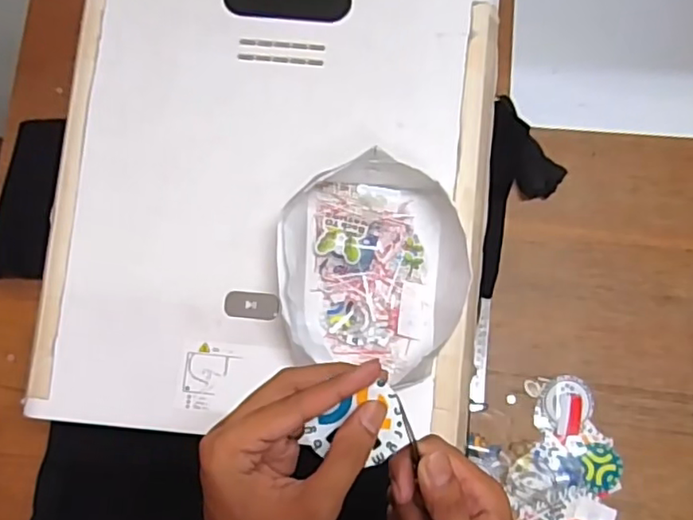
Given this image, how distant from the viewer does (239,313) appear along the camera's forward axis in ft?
1.817

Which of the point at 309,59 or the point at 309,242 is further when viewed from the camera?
the point at 309,59

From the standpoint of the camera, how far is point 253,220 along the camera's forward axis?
585 millimetres

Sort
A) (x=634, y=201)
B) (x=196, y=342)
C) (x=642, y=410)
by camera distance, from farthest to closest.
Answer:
(x=634, y=201), (x=642, y=410), (x=196, y=342)

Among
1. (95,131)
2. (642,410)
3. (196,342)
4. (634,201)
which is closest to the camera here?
(196,342)

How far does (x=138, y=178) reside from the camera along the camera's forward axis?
0.596 meters

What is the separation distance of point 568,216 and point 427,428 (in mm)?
361

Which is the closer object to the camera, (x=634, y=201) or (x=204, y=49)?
(x=204, y=49)

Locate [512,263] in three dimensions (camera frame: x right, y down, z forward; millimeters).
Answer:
(197, 9, 738)

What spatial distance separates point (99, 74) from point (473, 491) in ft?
1.738

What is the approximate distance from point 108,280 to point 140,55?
225 millimetres

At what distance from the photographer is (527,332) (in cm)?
71.4

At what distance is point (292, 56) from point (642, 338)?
495 mm

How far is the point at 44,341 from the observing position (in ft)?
1.820

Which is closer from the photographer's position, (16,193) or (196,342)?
(196,342)

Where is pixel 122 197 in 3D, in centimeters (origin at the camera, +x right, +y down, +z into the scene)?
(-21.1, -5.4, 59.0)

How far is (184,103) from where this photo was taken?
2.032 ft

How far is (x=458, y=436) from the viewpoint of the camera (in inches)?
20.82

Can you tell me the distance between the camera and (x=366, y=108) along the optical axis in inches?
23.98

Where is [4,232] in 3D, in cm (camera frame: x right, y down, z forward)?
(-41.3, -2.9, 74.8)

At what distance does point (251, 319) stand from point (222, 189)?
0.131 m

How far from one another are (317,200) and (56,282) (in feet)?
0.835

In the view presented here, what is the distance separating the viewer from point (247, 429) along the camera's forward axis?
0.297 meters
